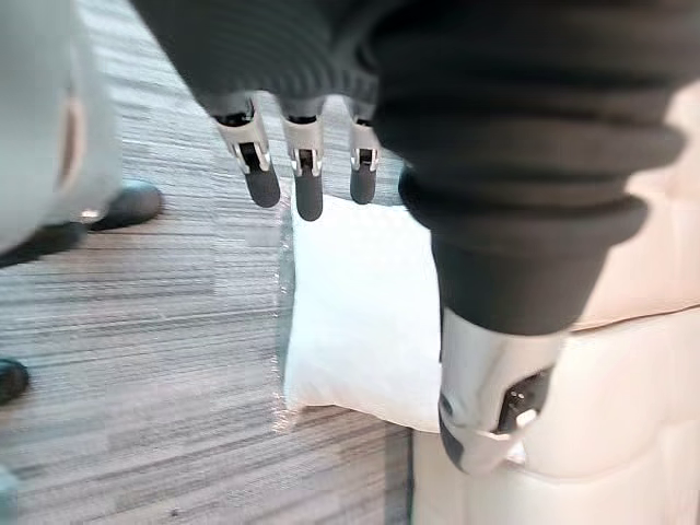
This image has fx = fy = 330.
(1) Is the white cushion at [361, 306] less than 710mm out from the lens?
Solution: Yes.
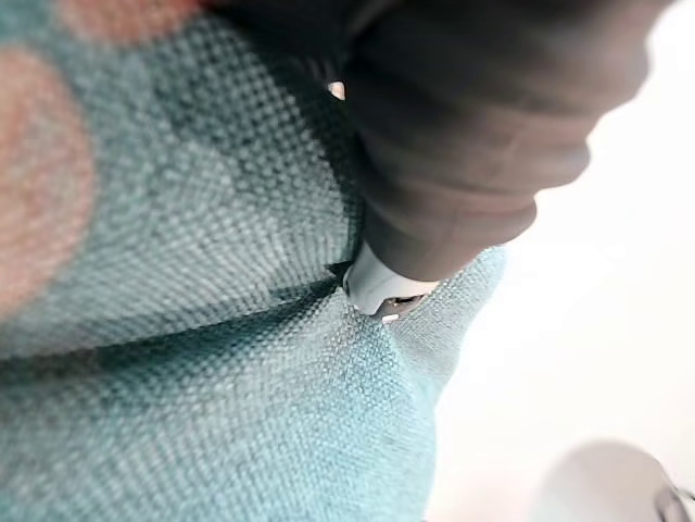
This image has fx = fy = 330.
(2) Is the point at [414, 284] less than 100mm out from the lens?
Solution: Yes.
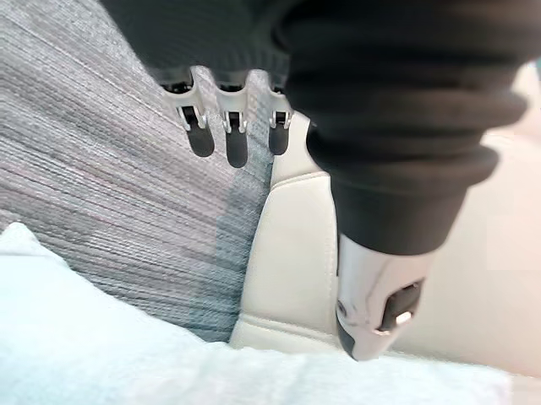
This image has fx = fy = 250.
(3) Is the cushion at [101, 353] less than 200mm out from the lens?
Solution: Yes.
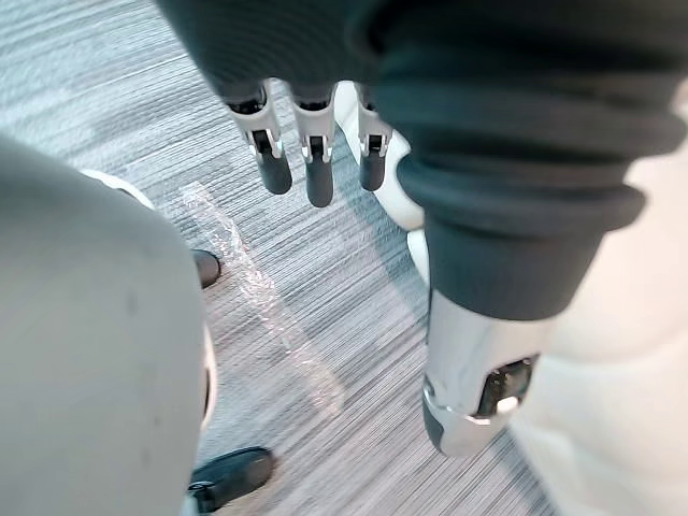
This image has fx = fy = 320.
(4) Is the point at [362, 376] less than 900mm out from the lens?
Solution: Yes.
